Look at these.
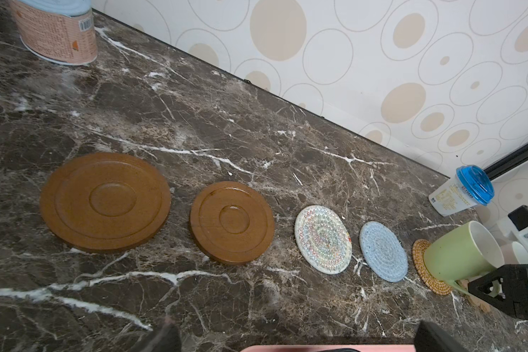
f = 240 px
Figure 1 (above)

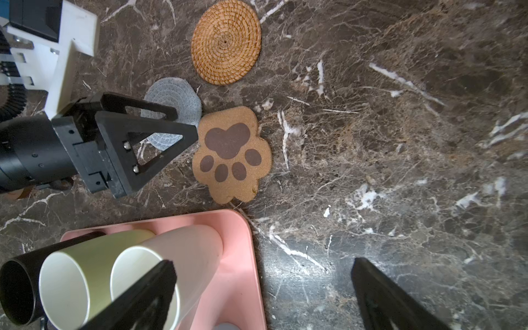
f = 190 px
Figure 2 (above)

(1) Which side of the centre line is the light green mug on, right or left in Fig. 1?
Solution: right
